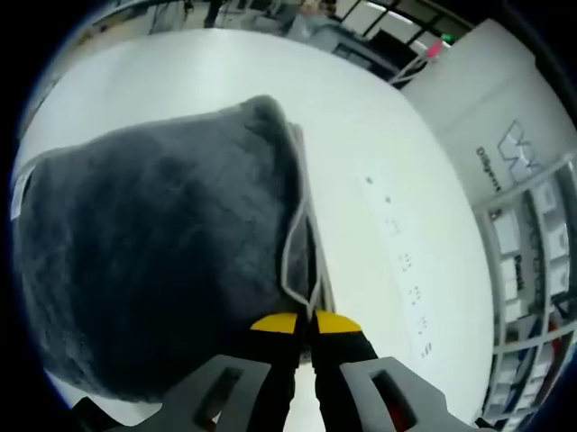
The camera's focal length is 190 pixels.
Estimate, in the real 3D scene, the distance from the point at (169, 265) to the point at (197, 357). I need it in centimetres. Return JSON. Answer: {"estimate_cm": 6}
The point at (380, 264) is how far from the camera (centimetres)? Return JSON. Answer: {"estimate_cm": 17}
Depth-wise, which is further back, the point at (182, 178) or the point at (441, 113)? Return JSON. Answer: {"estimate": "point at (441, 113)"}
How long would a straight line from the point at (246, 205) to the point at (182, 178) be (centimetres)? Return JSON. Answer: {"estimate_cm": 5}
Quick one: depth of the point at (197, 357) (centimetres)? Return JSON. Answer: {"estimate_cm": 8}
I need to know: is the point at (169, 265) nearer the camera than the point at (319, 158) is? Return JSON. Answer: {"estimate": true}
